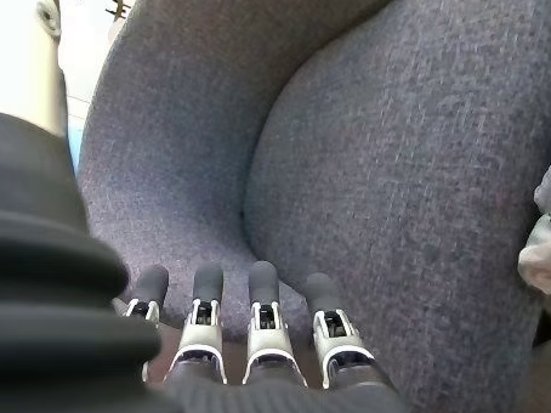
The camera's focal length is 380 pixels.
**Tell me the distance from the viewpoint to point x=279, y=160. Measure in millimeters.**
745 mm

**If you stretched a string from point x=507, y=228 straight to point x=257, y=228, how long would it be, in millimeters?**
423 mm

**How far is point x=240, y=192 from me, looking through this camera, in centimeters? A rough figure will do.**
86 cm

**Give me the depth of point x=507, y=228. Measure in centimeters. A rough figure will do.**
42 cm

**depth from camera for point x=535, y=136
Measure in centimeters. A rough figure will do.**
43 cm

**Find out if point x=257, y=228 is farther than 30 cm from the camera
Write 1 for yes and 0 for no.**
1

